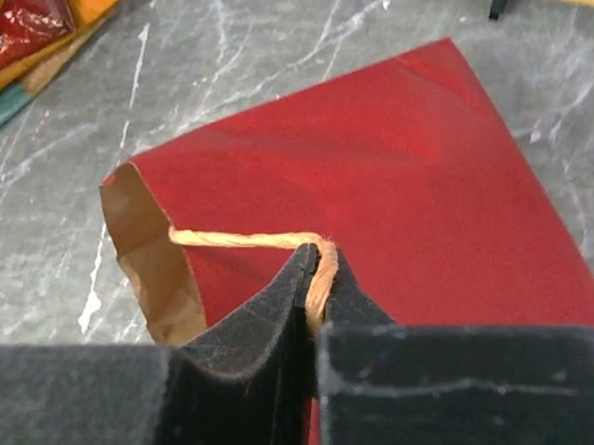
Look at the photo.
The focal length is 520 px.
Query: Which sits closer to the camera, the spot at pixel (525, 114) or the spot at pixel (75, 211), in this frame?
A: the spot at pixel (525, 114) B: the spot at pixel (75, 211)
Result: A
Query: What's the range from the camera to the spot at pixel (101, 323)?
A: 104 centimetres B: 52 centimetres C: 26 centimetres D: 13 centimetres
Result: B
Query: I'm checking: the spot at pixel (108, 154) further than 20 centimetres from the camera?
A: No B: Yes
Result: B
